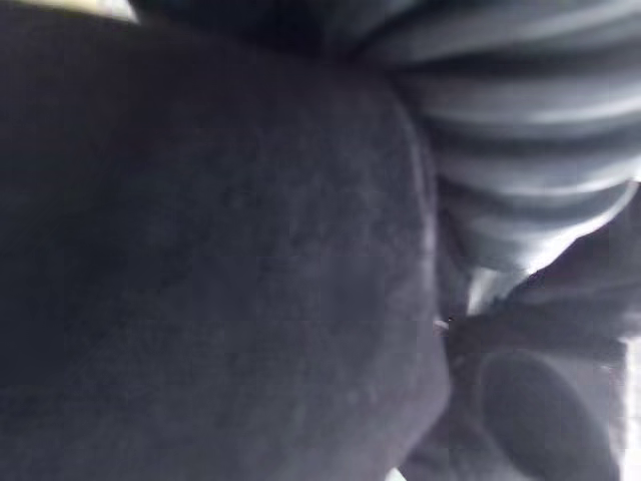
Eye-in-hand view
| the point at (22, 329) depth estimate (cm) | 3.1 |
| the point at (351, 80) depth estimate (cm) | 6.1 |
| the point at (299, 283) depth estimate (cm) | 6.2 |
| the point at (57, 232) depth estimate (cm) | 3.5 |
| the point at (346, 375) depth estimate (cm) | 6.8 |
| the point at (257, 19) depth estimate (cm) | 6.2 |
